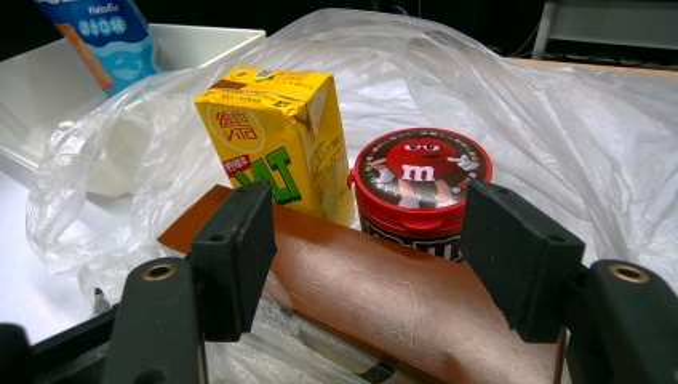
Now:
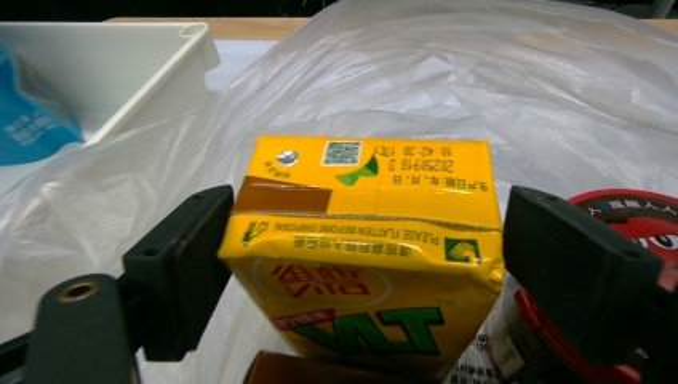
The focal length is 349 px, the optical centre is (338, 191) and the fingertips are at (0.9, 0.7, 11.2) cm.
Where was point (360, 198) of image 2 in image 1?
[257, 86]
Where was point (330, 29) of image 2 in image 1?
[308, 30]
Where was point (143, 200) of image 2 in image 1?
[188, 109]
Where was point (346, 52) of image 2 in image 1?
[321, 46]
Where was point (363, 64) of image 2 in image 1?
[334, 58]
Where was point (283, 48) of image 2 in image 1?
[277, 37]
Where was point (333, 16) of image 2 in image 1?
[309, 22]
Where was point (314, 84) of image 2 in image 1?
[301, 65]
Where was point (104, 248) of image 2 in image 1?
[162, 127]
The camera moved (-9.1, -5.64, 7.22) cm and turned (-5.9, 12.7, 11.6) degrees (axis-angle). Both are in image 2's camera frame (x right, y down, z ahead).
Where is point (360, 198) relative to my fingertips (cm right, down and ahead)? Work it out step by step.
Match in image 1: (257, 86)
Lens distortion: small
With the camera's turn undone = (257, 86) rotated by (5.9, -12.7, -11.6) degrees = (138, 63)
Shift in x = 138 - 360 = -222 px
Pixels from centre = 138 - 338 = -200 px
Depth = (focal length · move right - pixels from centre · move ahead) / shift = (349 · (-9.1) - (-200) · 7.22) / (-222) = (-3175.9 - (-1444)) / (-222) = -1731.9 / (-222) = 7.8 cm
Right of the camera = (x - centre x) · depth / focal length = (360 - 338) · 7.8 / 349 = 0.5 cm
Down from the camera = (y - centre y) · depth / focal length = (198 - 191) · 7.8 / 349 = 0.2 cm
Offset = (right, down, depth) - fingertips = (0.5, 0.2, 7.8) - (0.9, 0.7, 11.2) = (-0.4, -0.5, -3.4) cm
Would the fingertips close on that exact spot? maybe
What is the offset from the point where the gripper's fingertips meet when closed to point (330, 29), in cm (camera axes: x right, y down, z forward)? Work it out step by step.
Match in image 1: (308, 30)
Lens distortion: small
With the camera's turn undone = (308, 30) rotated by (5.9, -12.7, -11.6) degrees = (183, -8)
Shift in x = 183 - 330 = -147 px
Pixels from centre = 183 - 338 = -155 px
Depth = (focal length · move right - pixels from centre · move ahead) / shift = (349 · (-9.1) - (-155) · 7.22) / (-147) = (-3175.9 - (-1119.1)) / (-147) = -2056.8 / (-147) = 14.0 cm
Right of the camera = (x - centre x) · depth / focal length = (330 - 338) · 14.0 / 349 = -0.3 cm
Down from the camera = (y - centre y) · depth / focal length = (29 - 191) · 14.0 / 349 = -6.5 cm
Offset = (right, down, depth) - fingertips = (-0.3, -6.5, 14.0) - (0.9, 0.7, 11.2) = (-1.2, -7.2, 2.8) cm
Would the fingertips close on that exact spot? no
